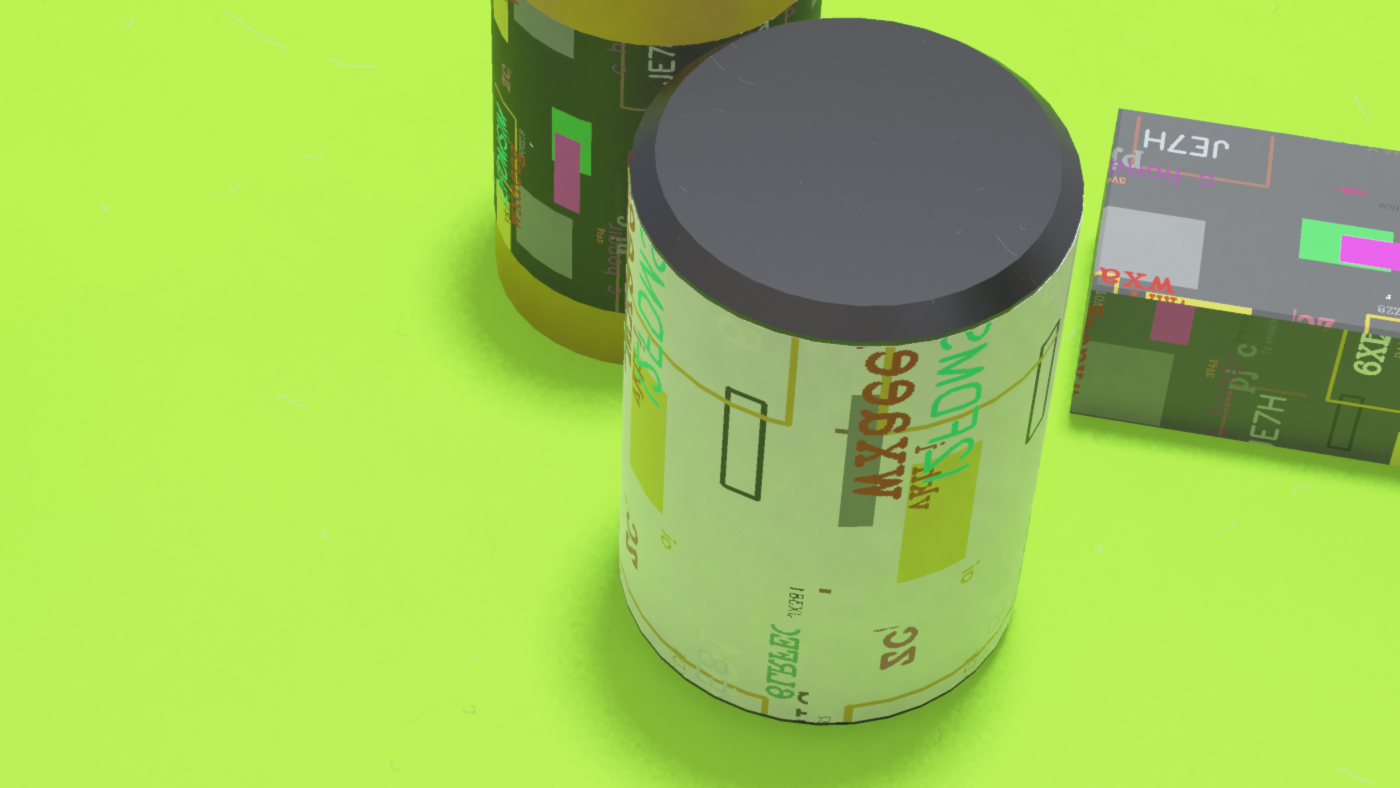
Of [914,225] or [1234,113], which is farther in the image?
[1234,113]

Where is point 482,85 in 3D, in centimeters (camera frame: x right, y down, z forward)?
(-4.6, -6.5, 70.8)

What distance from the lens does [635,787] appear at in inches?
23.31

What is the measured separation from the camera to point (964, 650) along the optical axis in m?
0.596

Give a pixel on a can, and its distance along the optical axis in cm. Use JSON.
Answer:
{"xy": [839, 363], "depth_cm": 52.5}

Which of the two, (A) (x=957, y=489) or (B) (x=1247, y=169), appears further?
(B) (x=1247, y=169)

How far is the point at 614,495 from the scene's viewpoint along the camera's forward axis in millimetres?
636

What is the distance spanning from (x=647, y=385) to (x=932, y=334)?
0.193 feet

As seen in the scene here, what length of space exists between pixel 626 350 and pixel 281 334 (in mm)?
114

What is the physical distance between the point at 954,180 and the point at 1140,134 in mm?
123

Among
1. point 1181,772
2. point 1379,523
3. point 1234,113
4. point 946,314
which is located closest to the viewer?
point 946,314

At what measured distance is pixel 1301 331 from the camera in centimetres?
62.4

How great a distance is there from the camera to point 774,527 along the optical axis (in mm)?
558

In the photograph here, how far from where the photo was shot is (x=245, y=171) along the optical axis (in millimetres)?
689

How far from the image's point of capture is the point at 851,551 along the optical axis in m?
0.560

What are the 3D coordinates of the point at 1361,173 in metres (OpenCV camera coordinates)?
(0.128, -0.043, 0.647)

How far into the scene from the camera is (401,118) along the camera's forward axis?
27.59 inches

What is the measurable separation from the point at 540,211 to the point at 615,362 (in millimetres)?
38
